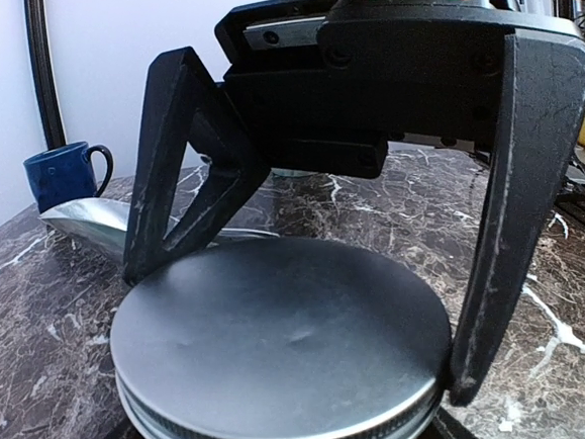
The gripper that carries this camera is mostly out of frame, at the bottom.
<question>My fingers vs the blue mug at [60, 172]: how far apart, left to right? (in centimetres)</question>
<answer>26.3 cm left, roughly.</answer>
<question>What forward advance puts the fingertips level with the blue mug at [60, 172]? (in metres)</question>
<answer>About 0.288 m.</answer>
